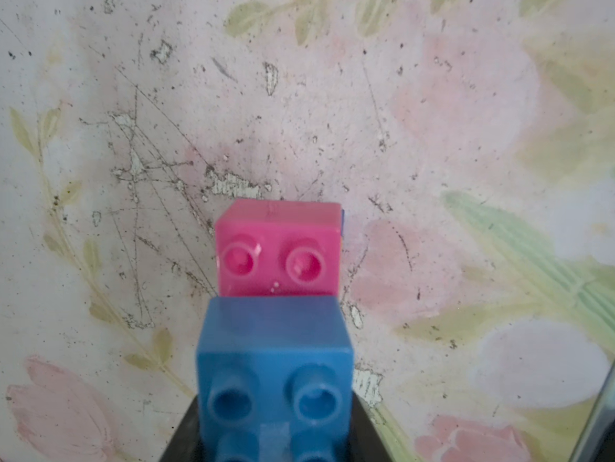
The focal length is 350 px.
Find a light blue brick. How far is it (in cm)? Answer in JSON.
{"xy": [276, 358], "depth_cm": 7.0}
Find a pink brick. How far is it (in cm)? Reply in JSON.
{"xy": [276, 238], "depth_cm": 8.8}
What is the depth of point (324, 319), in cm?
7.8
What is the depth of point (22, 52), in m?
0.214
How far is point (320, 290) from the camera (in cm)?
9.1
